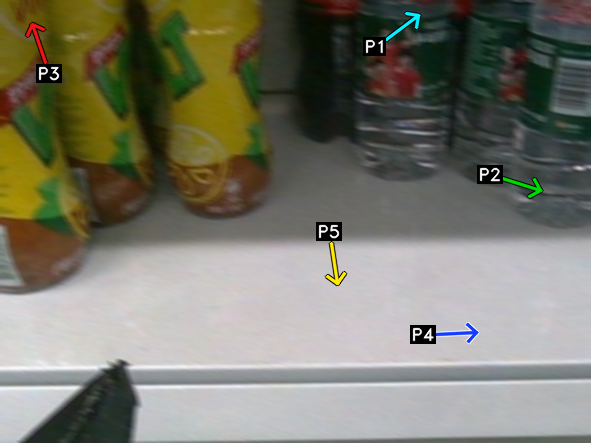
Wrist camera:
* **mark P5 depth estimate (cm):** 36.4
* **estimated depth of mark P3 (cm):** 31.5
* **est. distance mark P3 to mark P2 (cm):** 29.0
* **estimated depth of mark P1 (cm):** 41.4
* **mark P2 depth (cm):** 39.9
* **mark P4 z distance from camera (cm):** 32.2
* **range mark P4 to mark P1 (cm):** 20.5
